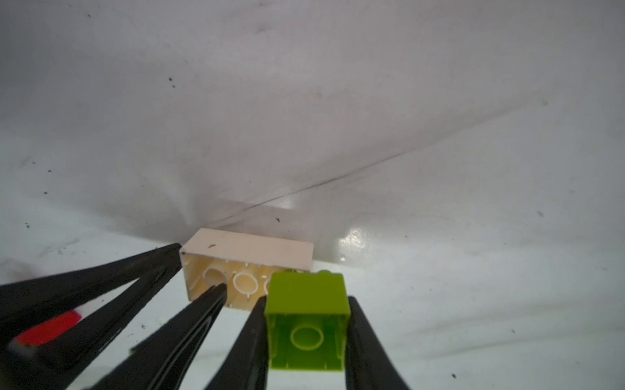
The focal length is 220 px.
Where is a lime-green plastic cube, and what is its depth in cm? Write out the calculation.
Location: (307, 309)
Endpoints: (266, 320), (348, 320)
Size in pixels = 348 - 266 = 82 px
Real size ~ 3.0 cm
Depth = focal length * real size / size in pixels = 220 * 3.0 / 82 = 8.0 cm
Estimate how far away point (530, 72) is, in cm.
8.2
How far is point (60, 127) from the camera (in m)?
0.12
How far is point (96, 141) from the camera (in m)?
0.12
